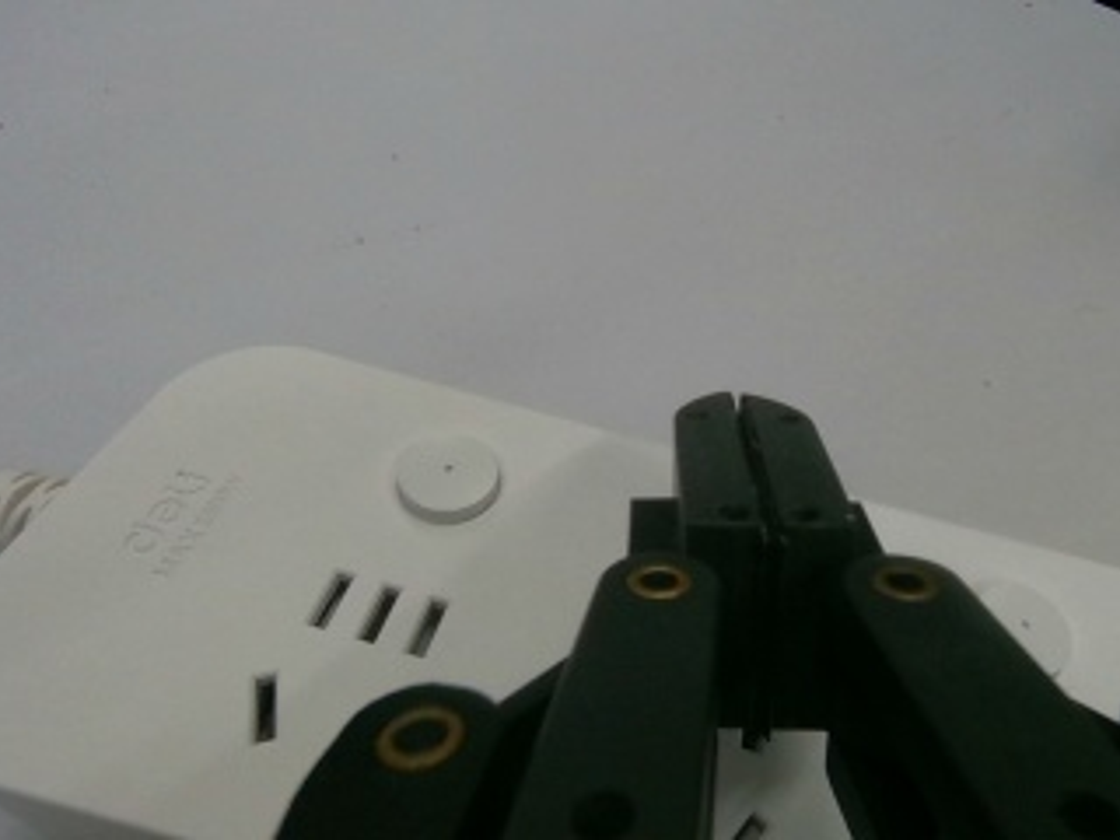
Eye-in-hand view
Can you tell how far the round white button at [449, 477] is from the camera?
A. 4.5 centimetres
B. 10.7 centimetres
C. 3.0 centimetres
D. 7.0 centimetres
B. 10.7 centimetres
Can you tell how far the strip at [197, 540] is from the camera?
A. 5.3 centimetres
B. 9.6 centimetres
B. 9.6 centimetres
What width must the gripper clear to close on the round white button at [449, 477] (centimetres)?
1.4 centimetres.
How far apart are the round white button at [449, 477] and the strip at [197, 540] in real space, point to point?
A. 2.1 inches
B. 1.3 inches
B. 1.3 inches
